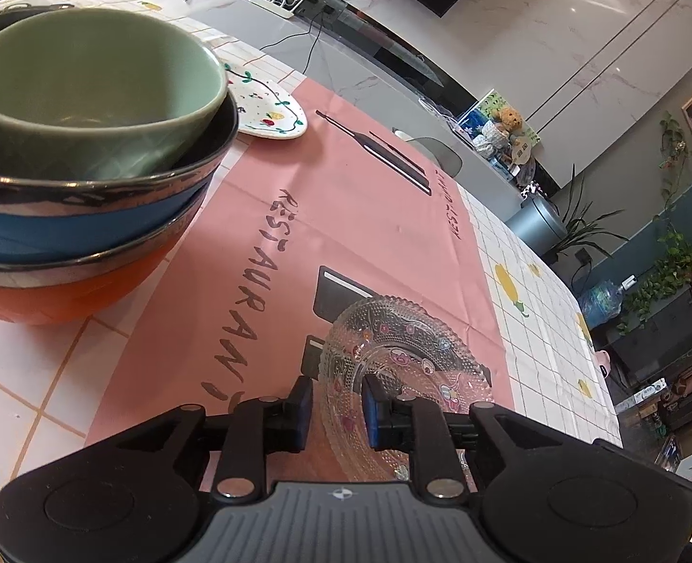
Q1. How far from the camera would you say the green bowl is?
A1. 4.2 inches.

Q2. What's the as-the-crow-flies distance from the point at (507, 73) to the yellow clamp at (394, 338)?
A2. The camera can't see the yellow clamp from here.

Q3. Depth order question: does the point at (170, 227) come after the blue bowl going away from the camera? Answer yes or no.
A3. Yes.

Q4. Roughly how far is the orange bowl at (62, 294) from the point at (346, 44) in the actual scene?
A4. 64.4 inches.

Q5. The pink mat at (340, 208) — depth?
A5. 11.1 inches.

